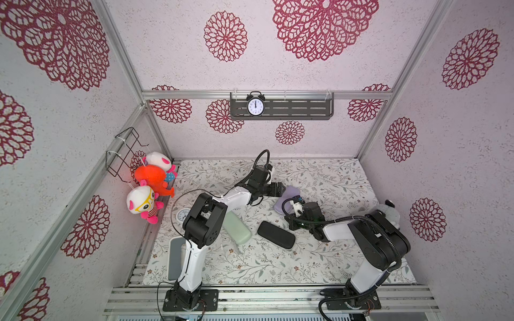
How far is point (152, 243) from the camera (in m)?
0.92
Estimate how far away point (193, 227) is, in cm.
56.2
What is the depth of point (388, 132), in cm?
102.9
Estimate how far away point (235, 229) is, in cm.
91.9
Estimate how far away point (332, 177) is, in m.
1.15
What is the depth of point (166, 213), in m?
1.01
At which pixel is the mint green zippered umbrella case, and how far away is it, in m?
(240, 232), 0.910 m
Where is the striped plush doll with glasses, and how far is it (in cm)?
(141, 199), 81.3 cm
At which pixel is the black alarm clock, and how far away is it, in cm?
(256, 107), 92.0 cm
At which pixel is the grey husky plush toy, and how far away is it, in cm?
(388, 208), 77.7 cm
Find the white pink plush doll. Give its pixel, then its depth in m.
(155, 158), 0.961 m
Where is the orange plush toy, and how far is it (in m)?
(149, 175), 0.916 m
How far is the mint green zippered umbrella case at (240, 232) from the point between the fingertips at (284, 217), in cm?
22.9
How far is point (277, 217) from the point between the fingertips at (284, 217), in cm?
3.9
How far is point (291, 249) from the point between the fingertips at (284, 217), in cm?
15.9
